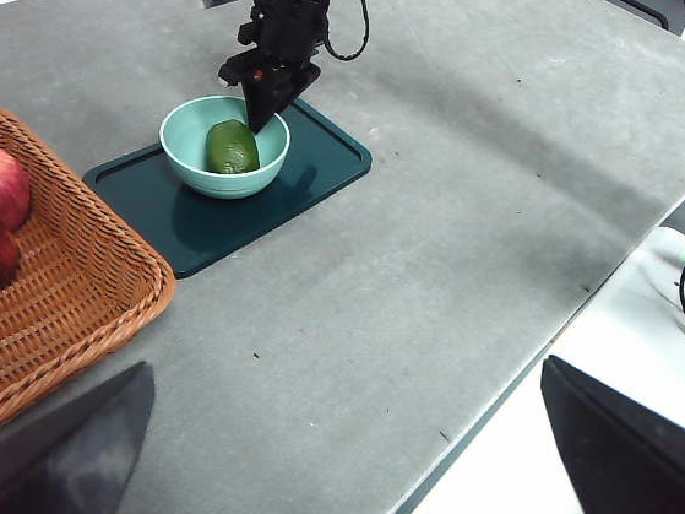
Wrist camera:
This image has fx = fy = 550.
Test: the avocado located at x=233, y=147 width greater than 3 cm? Return JSON. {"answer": true}
What is the Euclidean distance between the avocado located at x=233, y=147 and the teal bowl located at x=186, y=129, in centimetres? Return JSON. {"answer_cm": 5.6}
Give the depth of the dark tray located at x=217, y=221 relative to the camera. Answer in centimetres. Return JSON. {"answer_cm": 53.4}
